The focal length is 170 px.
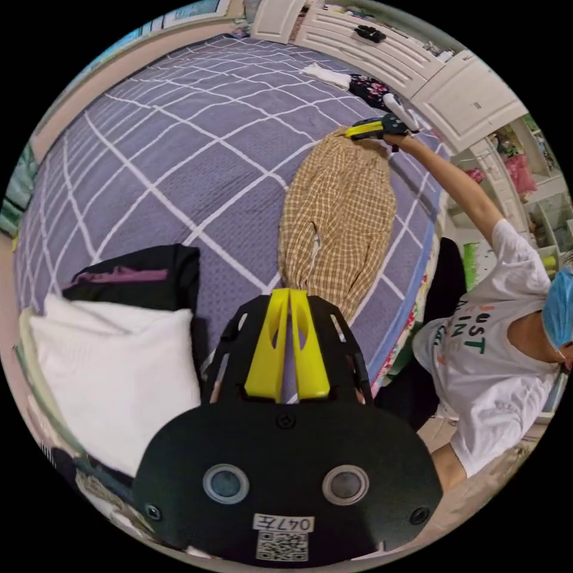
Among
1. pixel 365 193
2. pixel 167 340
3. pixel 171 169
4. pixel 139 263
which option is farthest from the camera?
pixel 365 193

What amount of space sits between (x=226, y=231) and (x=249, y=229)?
0.038 meters

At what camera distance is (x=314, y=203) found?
27.3 cm

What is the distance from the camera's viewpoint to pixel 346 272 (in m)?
0.268

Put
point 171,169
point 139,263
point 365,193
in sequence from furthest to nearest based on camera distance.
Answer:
point 365,193
point 171,169
point 139,263

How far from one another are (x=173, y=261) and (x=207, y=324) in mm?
105

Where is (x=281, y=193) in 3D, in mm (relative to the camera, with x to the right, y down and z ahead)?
(-10, -173, 286)

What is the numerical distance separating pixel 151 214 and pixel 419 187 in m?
0.751

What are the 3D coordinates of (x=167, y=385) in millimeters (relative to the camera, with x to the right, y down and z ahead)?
(-111, 92, 118)

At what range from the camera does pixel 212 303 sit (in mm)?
240

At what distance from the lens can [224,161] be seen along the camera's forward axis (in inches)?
10.48

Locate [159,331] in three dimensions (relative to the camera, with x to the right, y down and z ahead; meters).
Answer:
(-0.115, 0.040, 0.124)

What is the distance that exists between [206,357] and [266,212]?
25.8 centimetres

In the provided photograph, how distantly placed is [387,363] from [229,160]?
0.538 m

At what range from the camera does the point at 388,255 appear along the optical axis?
12.91 inches

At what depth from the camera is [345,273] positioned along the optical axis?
0.874 feet

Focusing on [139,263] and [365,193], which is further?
[365,193]

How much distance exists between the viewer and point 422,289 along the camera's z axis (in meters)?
0.357

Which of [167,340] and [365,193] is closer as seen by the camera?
[167,340]

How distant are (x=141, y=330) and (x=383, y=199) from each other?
1.516ft

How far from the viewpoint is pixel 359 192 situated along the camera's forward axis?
0.307 meters

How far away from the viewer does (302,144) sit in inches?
12.40

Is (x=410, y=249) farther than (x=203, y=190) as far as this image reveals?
Yes
